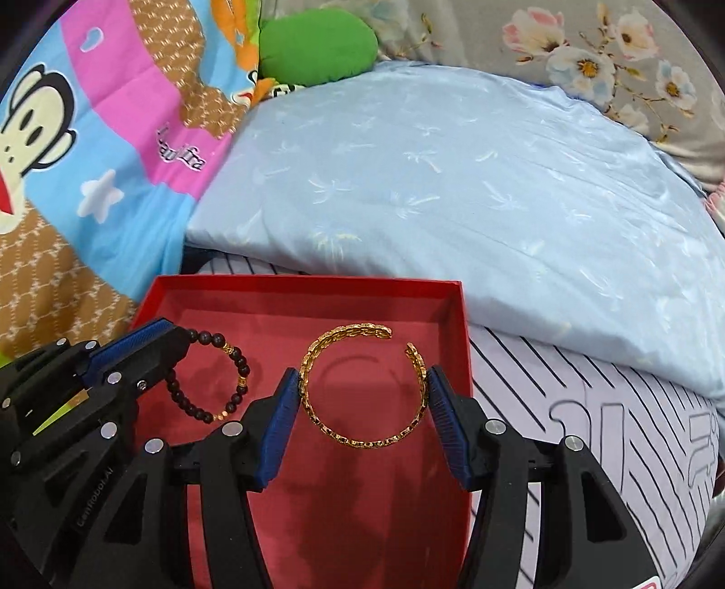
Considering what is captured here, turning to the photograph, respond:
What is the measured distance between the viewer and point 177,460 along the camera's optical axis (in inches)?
2.45

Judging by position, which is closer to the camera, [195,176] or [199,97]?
[195,176]

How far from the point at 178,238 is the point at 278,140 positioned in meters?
0.20

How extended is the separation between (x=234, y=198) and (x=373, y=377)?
220 millimetres

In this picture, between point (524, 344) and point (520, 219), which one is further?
point (520, 219)

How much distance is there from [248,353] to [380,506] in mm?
140

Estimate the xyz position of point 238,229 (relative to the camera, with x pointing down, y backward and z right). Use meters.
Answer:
(-0.067, -0.224, -0.111)

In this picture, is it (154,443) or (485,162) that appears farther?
(485,162)

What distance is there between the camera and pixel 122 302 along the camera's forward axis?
207 millimetres

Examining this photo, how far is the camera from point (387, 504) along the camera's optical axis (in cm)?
13.6

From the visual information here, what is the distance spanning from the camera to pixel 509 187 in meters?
0.24

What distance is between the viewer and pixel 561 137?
1.108 ft

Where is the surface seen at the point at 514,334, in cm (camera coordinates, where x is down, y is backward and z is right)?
(2.2, -19.2, 11.5)

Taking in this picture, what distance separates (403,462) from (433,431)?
0.088 feet

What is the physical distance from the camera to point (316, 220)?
0.715 ft

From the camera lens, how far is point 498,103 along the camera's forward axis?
418 millimetres

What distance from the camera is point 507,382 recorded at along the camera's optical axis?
173 millimetres
